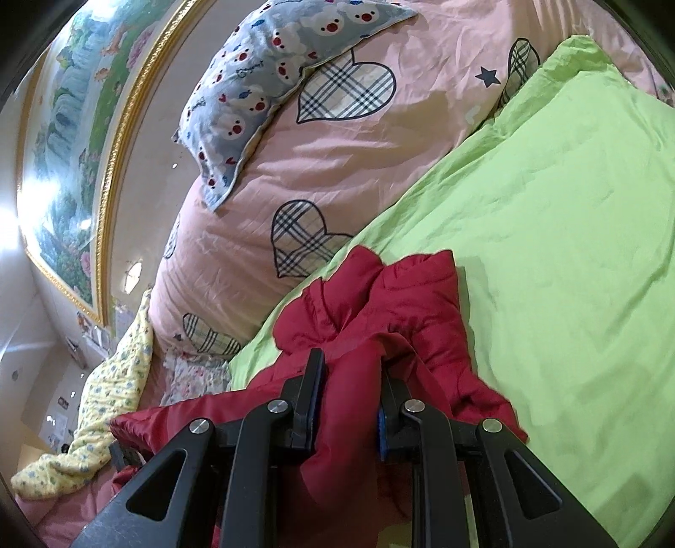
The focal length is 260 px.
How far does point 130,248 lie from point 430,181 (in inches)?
44.32

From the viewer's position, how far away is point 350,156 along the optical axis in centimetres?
42.8

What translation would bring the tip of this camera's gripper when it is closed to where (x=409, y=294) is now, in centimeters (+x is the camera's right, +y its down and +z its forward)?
(7.1, -2.9, 14.5)

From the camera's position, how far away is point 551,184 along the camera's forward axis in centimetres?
22.7

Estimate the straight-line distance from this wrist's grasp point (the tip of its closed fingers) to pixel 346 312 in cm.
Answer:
29.3

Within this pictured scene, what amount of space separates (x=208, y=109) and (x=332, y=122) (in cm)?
26.2

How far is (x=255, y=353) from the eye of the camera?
66.2 cm

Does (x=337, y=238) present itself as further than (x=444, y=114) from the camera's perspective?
Yes

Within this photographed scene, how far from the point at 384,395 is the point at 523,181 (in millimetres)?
343

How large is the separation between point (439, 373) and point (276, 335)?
1.267 feet

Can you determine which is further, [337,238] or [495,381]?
[337,238]

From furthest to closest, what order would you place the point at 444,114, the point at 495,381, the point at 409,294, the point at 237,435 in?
the point at 444,114 → the point at 409,294 → the point at 495,381 → the point at 237,435

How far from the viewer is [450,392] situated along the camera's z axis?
191 mm

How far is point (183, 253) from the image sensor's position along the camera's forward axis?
22.16 inches

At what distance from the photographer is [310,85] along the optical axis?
391 millimetres

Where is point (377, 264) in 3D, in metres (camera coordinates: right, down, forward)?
(0.059, -0.037, 0.429)

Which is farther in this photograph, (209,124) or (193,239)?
(193,239)

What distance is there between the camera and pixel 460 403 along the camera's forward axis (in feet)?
0.607

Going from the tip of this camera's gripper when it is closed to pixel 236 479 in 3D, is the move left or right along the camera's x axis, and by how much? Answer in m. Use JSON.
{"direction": "left", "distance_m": 0.027}

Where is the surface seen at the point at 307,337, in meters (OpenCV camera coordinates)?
(-0.066, 0.094, 0.481)

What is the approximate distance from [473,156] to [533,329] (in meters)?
0.314

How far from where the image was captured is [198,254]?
1.807 ft

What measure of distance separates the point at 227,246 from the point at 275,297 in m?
0.175

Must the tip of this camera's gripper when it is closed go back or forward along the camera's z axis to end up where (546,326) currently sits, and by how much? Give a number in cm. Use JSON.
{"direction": "forward", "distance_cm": 5.2}

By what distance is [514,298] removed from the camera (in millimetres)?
226

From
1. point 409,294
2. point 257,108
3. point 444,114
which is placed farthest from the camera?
point 257,108

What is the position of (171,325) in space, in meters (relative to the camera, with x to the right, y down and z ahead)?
(-0.567, 0.129, 0.721)
